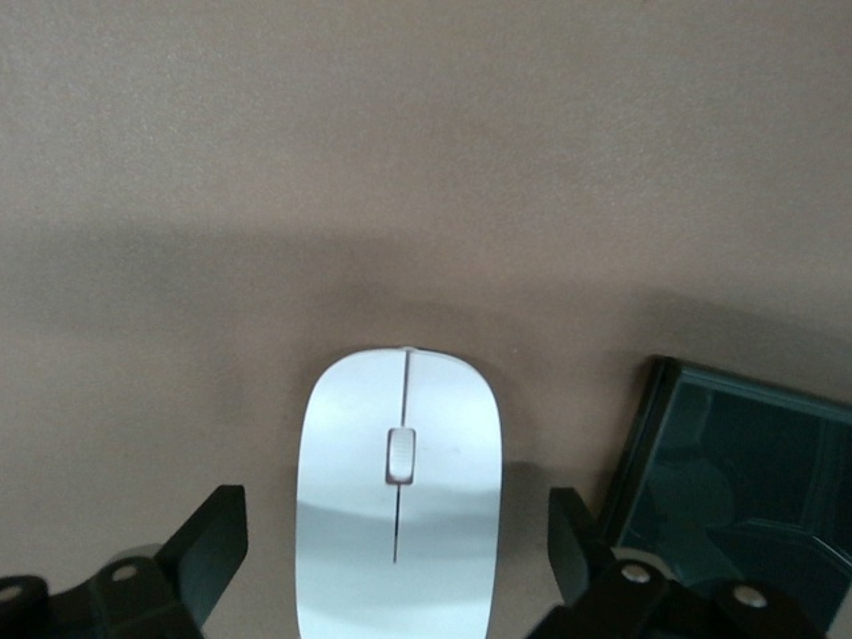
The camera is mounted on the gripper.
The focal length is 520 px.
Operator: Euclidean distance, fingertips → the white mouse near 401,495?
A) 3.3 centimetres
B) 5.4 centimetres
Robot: A) 3.3 centimetres
